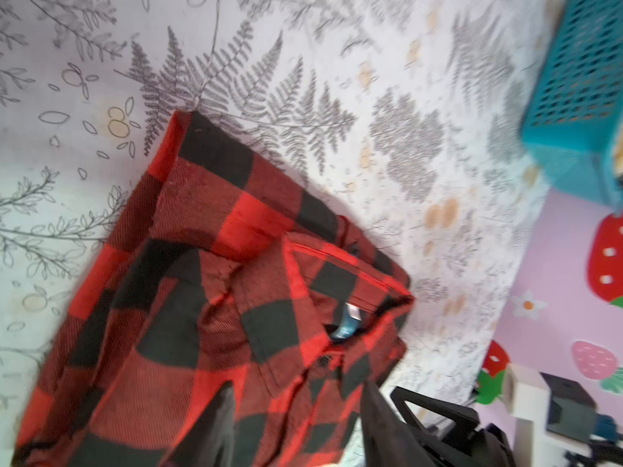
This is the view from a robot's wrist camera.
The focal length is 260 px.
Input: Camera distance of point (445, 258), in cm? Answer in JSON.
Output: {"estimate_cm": 37.7}
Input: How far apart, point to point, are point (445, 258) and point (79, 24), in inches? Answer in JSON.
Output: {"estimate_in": 16.2}
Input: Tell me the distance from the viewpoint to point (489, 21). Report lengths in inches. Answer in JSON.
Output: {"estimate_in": 11.7}
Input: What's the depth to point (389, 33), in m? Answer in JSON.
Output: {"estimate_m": 0.220}
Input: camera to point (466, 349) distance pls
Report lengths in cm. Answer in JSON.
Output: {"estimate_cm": 52.5}
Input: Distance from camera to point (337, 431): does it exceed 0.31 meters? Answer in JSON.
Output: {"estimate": false}
